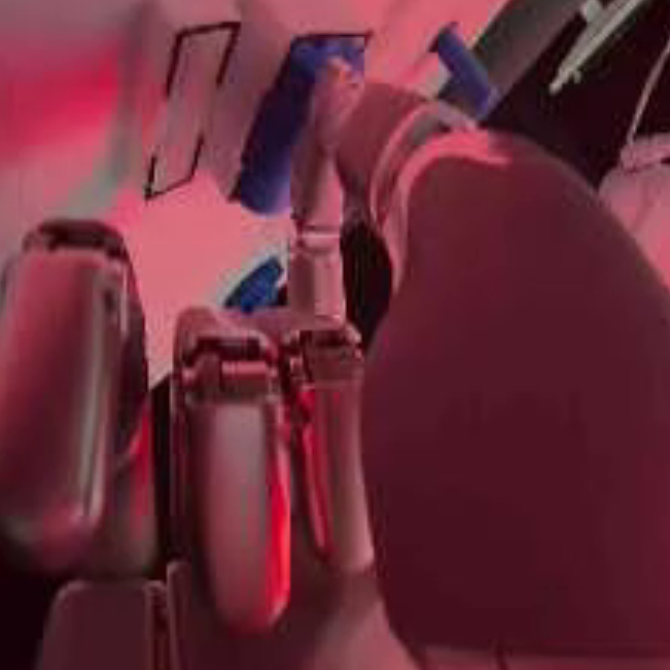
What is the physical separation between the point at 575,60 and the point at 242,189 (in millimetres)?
1640

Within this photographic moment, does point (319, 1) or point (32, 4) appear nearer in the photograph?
point (32, 4)

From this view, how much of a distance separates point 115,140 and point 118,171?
13mm

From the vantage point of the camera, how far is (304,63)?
4.26 inches

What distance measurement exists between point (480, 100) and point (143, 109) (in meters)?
0.170

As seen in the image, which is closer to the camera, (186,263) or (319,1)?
(319,1)

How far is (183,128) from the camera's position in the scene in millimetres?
109

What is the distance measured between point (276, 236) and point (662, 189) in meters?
0.325

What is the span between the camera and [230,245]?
24.6 centimetres

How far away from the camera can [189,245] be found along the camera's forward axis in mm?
203

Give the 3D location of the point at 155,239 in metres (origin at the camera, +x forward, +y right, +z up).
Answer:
(0.172, -0.080, 0.032)

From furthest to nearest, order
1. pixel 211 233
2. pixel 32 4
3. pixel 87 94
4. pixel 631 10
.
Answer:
pixel 631 10
pixel 211 233
pixel 87 94
pixel 32 4

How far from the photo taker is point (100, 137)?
10.3cm

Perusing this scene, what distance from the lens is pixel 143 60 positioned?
0.303ft

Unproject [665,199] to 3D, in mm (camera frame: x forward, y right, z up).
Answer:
(269, 279, 85)

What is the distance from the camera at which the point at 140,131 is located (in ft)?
0.358

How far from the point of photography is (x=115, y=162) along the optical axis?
0.378 feet

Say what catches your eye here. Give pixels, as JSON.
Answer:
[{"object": "upright blue block", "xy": [301, 118]}]
